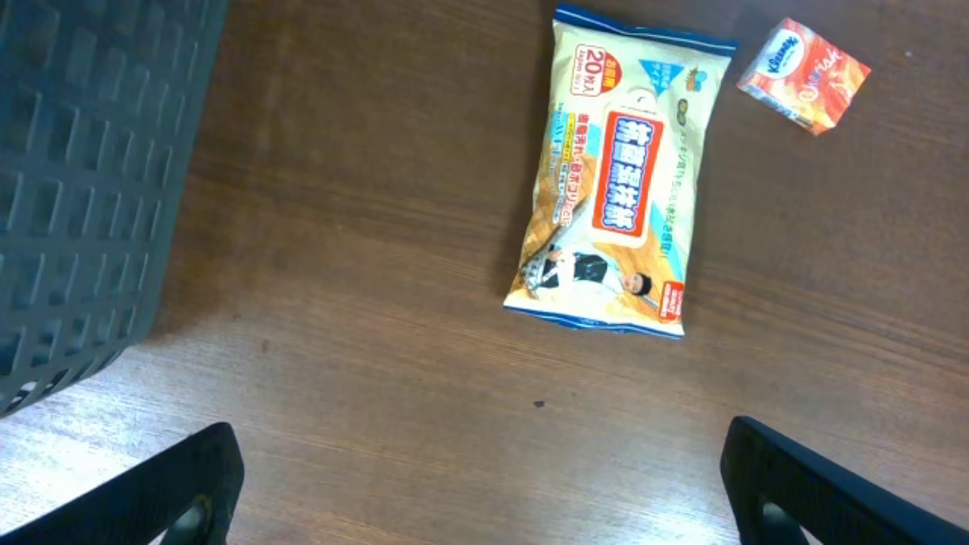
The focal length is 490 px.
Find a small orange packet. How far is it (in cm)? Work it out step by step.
Location: (803, 74)
Opposite edges: (762, 50), (849, 105)
Span in pixels = sqrt((849 - 762)^2 + (105 - 50)^2) = 103 px
True span ≈ 7.6 cm
Depth = focal length * true span / span in pixels = 490 * 7.6 / 103 = 36.2 cm
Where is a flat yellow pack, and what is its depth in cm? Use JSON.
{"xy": [612, 197], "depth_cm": 34.9}
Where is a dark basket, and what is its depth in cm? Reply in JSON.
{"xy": [93, 180], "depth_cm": 25.8}
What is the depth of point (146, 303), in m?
0.353
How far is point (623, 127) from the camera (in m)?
0.349
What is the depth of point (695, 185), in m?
0.364
